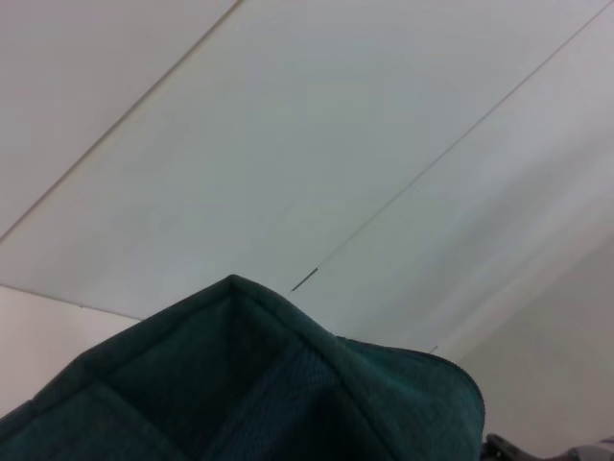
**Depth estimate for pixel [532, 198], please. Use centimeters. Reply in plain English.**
I'd estimate 101.4 cm.

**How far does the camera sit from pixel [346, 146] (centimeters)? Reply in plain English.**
Estimated at 57.9 cm.

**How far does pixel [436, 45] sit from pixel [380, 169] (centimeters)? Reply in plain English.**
Roughly 15.1 cm.

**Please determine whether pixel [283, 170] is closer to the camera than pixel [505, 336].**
yes

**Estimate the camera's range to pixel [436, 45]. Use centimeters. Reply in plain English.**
Around 54.3 cm.

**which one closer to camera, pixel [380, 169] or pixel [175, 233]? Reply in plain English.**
Going with pixel [175, 233].

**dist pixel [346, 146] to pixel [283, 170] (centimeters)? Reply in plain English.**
Roughly 7.4 cm in a straight line.

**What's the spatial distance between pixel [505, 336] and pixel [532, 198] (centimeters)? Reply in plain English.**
My estimate is 76.9 cm.

